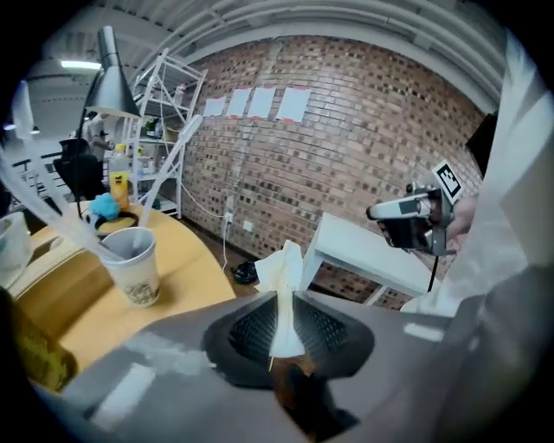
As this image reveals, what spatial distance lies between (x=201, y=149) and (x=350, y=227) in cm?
168.0

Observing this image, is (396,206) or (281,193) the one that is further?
(281,193)

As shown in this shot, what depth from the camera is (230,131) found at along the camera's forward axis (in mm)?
1055

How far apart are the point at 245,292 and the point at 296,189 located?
0.946 m

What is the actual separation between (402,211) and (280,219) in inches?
39.16

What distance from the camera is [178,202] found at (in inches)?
60.79

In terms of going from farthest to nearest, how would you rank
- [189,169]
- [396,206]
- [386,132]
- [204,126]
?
[189,169] → [204,126] → [386,132] → [396,206]

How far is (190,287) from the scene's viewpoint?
180 mm

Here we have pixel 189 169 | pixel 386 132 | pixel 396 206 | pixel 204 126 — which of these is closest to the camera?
pixel 396 206

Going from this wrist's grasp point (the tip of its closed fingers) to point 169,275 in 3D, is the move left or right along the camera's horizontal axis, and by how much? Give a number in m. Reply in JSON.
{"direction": "left", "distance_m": 0.205}

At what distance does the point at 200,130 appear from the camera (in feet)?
3.808

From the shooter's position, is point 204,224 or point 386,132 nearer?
point 386,132

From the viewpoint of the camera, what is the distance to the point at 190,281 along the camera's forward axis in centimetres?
19.1

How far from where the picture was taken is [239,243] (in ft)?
4.535

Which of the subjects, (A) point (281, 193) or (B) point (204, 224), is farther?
(B) point (204, 224)

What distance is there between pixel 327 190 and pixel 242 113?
3.449 feet

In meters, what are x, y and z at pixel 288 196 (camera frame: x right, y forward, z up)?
(0.061, 1.059, 0.250)

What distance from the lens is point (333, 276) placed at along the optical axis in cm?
112.1

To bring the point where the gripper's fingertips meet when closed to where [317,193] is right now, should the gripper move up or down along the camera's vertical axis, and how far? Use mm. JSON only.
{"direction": "up", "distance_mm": 315}

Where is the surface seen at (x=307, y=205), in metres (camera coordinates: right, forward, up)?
(0.211, 1.026, 0.173)

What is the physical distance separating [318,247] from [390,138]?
983mm

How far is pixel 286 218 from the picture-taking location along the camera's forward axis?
1121 millimetres

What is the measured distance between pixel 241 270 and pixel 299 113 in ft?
4.570

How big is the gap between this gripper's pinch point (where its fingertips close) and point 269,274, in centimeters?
3.4

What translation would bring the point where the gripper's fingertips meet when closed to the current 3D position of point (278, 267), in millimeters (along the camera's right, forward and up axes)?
(-11, 31, 8)

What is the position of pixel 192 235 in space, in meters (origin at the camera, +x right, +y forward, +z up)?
(-0.230, 0.302, -0.022)

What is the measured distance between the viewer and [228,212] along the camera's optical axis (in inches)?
51.79
